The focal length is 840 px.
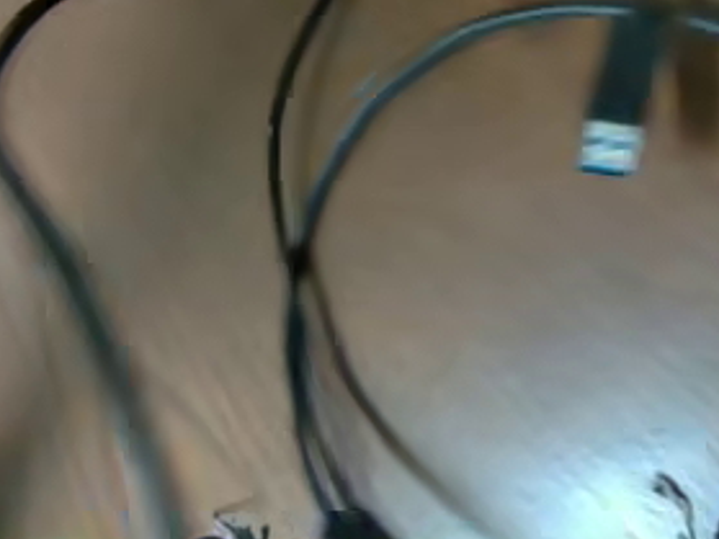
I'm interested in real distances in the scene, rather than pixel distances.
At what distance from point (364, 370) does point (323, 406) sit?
0.022m

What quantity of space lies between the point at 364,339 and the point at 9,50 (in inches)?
12.05

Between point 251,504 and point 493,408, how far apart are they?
0.363 feet

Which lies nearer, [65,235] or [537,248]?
[537,248]

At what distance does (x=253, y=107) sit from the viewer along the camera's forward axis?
0.324 meters

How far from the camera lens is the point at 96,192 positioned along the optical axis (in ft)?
1.297

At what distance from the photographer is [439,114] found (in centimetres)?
26.1

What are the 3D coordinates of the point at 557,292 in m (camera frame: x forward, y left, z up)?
(0.225, -0.055, -0.006)

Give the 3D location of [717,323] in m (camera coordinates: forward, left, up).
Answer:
(0.193, -0.087, -0.013)

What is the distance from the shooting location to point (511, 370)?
232 millimetres

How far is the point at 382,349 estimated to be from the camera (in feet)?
0.874

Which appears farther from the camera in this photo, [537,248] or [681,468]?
[537,248]

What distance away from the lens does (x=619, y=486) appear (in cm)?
20.6

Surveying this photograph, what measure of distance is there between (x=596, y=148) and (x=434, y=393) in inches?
3.40

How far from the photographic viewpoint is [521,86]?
0.241m

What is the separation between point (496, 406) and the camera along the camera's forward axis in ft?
0.769

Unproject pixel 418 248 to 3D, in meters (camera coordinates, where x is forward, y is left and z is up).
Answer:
(0.261, -0.019, 0.006)

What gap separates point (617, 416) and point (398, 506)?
0.261 ft

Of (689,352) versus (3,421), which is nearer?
(689,352)

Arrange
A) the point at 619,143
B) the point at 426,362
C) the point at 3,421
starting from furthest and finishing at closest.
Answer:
the point at 3,421 > the point at 426,362 > the point at 619,143

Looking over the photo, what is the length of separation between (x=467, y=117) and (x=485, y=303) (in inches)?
2.25

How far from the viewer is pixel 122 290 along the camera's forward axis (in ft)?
1.225

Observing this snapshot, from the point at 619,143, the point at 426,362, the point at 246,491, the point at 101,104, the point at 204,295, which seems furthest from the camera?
the point at 101,104
